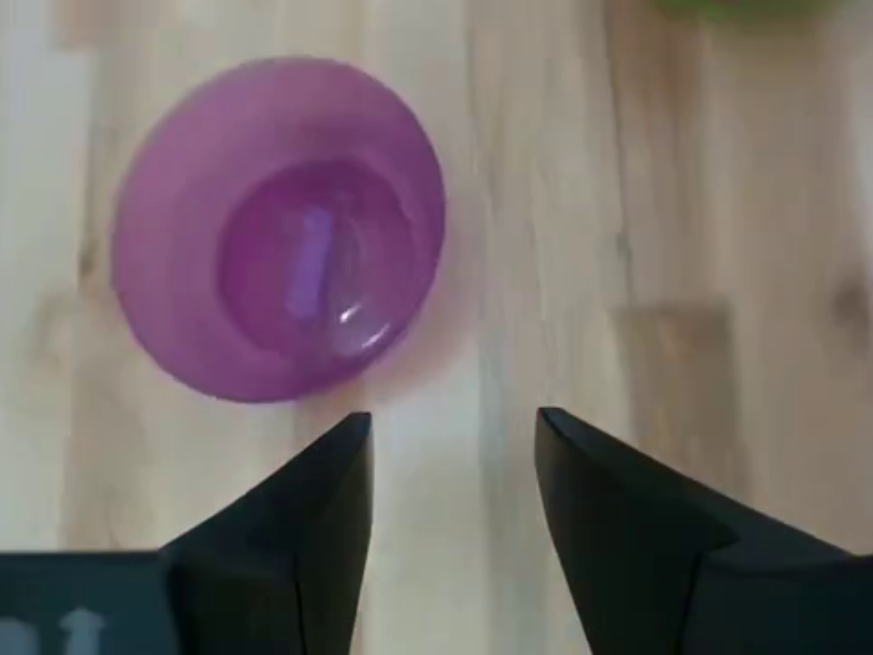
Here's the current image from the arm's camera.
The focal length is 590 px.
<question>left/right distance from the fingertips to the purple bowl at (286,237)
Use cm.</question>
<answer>That's 5.5cm left.</answer>
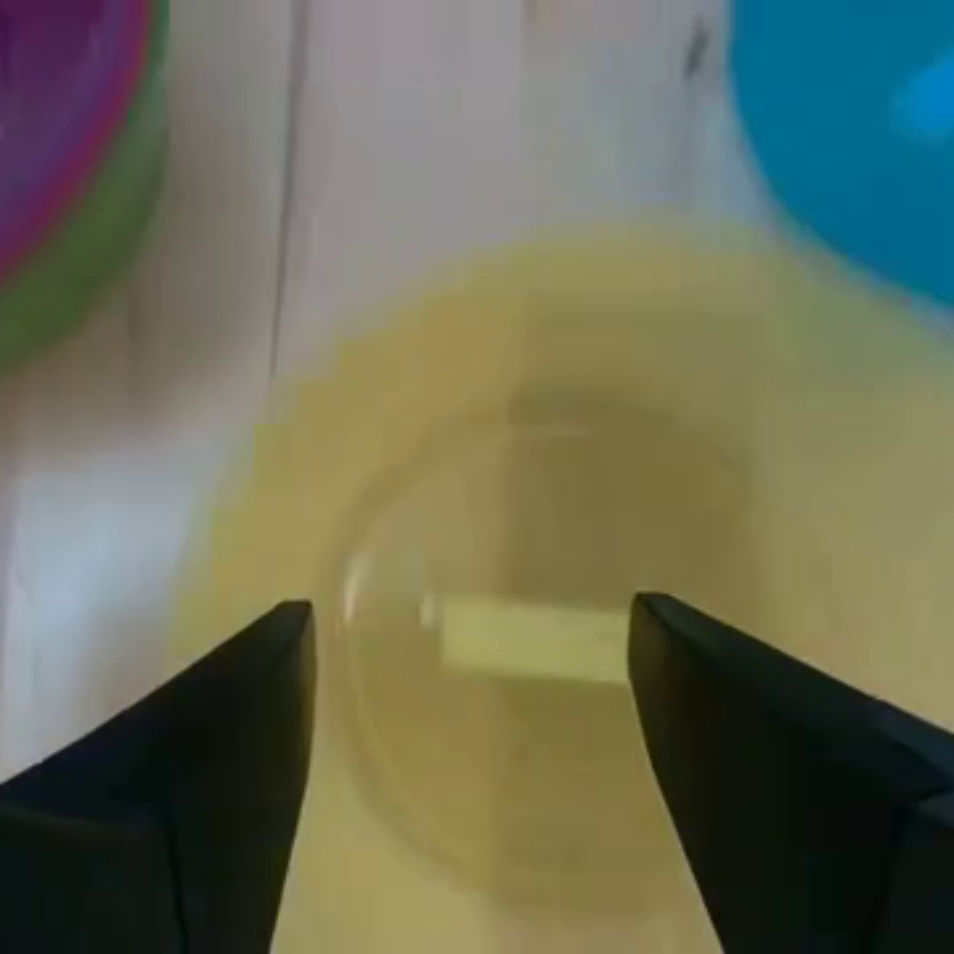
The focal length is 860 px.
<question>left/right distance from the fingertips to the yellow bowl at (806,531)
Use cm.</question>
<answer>That's 6.6cm right.</answer>
